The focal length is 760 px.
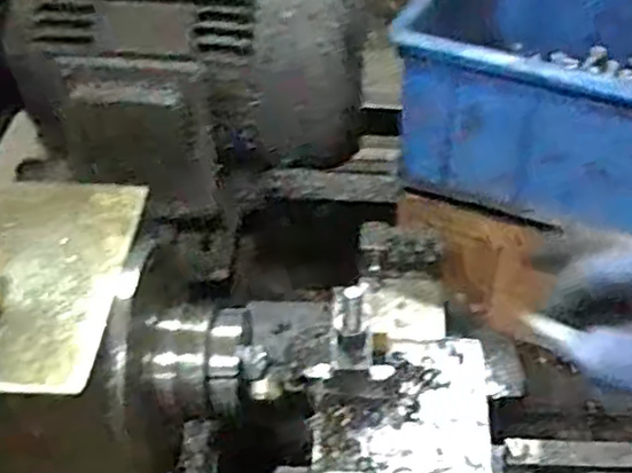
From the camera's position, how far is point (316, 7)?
67.9cm

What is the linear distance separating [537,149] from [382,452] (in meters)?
0.282

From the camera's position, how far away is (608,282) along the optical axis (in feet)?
1.069

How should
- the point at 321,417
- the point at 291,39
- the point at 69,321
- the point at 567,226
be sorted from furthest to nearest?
the point at 291,39
the point at 567,226
the point at 321,417
the point at 69,321

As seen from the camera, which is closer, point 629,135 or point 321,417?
point 321,417

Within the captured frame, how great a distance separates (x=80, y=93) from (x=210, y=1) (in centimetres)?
13.8

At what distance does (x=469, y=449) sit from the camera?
0.461 metres

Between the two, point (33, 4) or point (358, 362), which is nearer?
point (358, 362)

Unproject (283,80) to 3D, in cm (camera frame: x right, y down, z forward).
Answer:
(-2.6, -13.9, 71.9)

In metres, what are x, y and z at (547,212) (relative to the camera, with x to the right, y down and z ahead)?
(0.195, -0.021, 0.625)

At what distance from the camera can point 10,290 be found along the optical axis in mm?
440

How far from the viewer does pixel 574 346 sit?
1.014 feet

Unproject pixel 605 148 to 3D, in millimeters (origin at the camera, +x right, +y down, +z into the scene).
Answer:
(221, -68, 569)

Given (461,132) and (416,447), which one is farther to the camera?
(461,132)

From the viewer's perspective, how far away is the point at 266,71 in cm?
71.3

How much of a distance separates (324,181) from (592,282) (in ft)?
2.116

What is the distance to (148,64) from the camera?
0.665 metres

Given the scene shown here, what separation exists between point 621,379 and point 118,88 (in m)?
0.493

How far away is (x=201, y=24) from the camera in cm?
70.0

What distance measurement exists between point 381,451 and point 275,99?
0.375 meters

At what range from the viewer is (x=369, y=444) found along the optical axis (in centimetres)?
46.8

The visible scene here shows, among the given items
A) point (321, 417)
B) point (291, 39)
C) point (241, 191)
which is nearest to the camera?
point (321, 417)

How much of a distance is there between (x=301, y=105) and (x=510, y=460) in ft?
1.264
